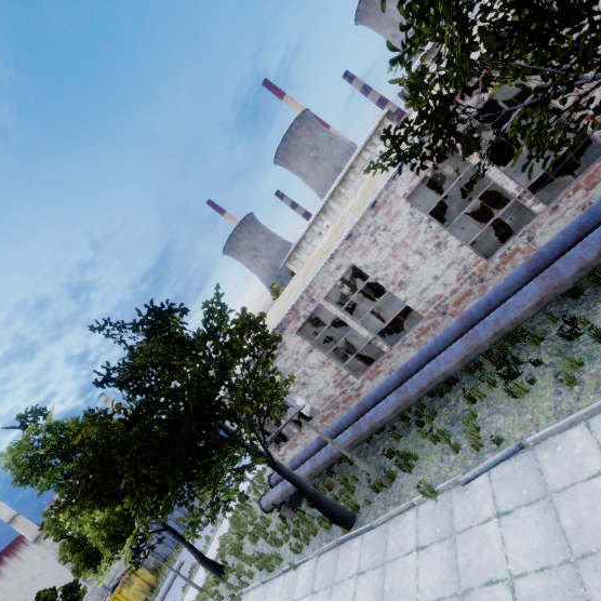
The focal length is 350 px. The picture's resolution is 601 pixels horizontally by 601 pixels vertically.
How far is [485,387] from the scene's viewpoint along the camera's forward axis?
8.75 meters

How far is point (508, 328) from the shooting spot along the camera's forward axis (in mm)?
7863

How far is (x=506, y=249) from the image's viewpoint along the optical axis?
10.3 meters

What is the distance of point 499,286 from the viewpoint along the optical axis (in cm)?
871

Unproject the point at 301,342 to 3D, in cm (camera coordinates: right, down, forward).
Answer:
(1, 167, 1373)

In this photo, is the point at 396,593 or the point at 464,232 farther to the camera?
the point at 464,232

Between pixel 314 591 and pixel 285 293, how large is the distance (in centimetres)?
1194

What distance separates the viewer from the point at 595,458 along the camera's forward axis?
544 centimetres

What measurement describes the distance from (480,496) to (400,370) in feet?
13.7

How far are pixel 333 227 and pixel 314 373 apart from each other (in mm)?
6604

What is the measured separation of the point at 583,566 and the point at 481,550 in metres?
1.67

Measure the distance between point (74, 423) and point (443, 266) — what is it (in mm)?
11187

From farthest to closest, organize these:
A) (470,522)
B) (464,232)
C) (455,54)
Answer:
(464,232) > (470,522) > (455,54)

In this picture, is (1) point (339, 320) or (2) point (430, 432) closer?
(2) point (430, 432)

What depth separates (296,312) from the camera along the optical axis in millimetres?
13221

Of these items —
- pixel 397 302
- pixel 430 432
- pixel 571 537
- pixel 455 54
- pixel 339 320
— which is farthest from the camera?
pixel 339 320

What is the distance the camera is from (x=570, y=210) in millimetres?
9494

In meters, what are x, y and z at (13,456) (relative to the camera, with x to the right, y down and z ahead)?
(-11.84, 6.46, 13.68)

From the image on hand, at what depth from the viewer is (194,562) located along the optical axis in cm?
2150

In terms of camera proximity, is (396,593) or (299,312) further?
(299,312)

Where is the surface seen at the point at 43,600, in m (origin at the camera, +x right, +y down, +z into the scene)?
(-23.73, 27.76, 30.37)

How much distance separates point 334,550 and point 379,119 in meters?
29.8

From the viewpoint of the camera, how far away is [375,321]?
14064 millimetres
